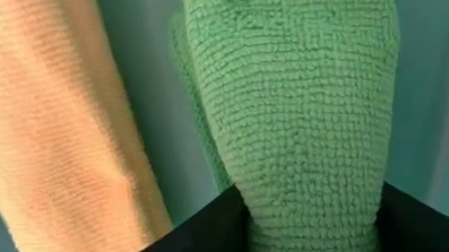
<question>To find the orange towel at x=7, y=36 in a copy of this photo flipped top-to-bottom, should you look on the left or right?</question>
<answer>Left.</answer>
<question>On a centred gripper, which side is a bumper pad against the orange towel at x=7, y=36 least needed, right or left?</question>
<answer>Right.</answer>
